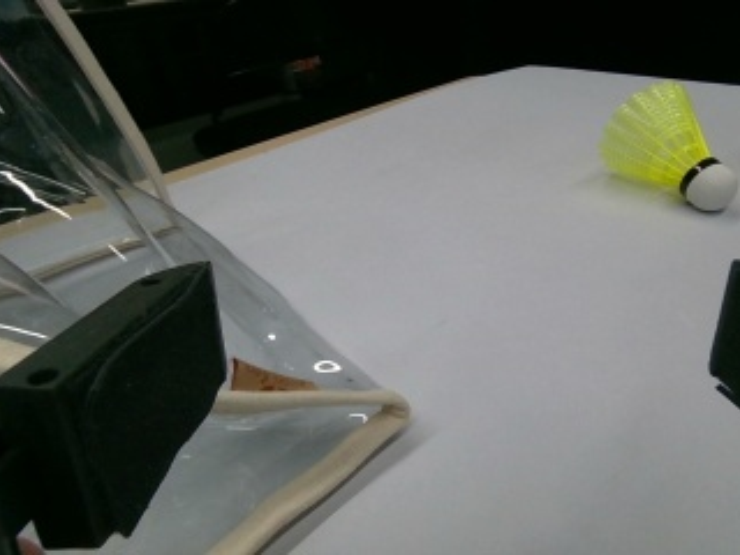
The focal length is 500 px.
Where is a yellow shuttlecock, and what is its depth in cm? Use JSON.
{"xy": [655, 151], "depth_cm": 30.2}
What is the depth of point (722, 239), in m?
0.27
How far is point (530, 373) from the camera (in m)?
0.19
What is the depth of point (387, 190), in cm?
35.4
